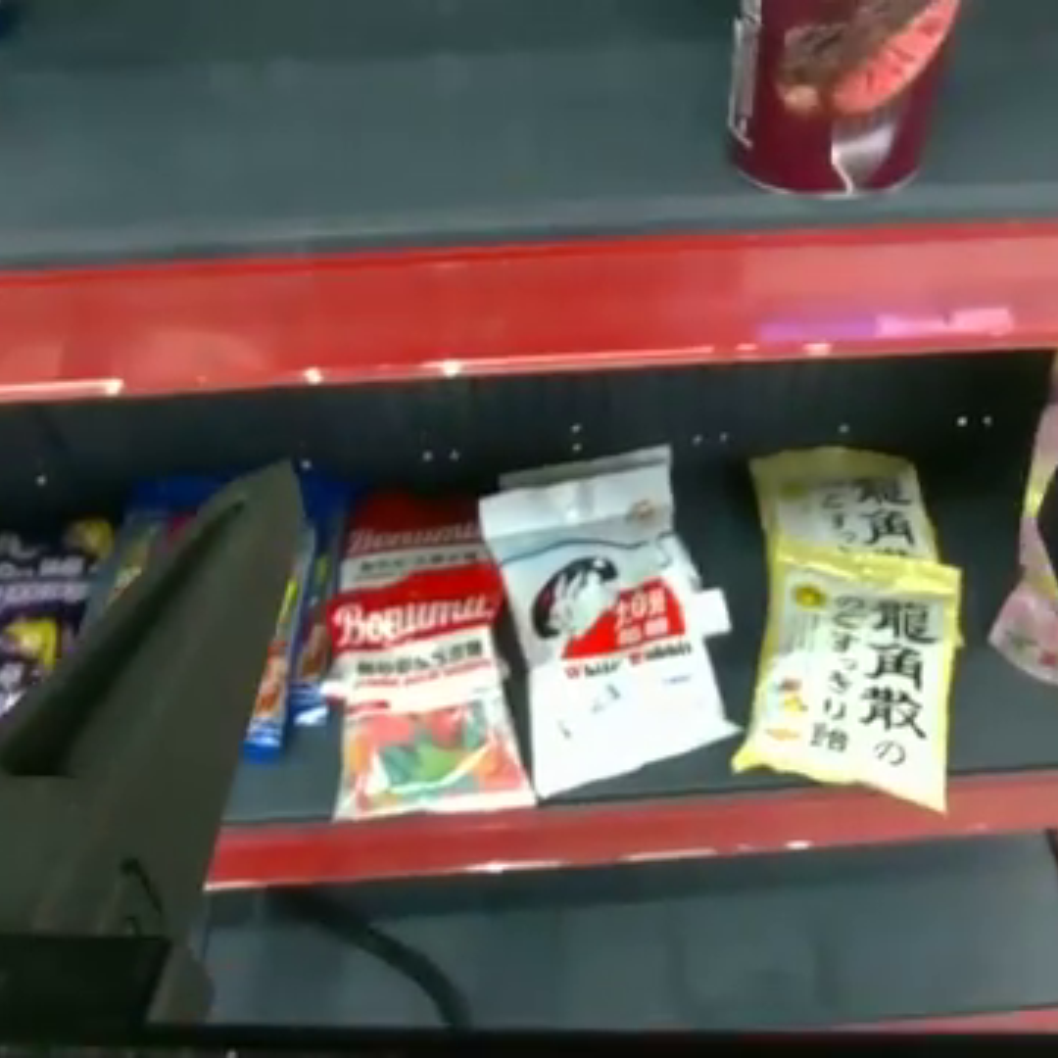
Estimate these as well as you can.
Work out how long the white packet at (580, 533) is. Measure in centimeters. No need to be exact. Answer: 21 centimeters
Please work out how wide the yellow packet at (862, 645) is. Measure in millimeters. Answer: 122 millimeters
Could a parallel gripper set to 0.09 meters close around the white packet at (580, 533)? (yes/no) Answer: no
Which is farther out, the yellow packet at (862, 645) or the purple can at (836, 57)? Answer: the yellow packet
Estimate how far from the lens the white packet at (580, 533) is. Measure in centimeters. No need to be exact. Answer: 69 centimeters
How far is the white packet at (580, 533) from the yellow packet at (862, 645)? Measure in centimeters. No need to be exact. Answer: 21 centimeters
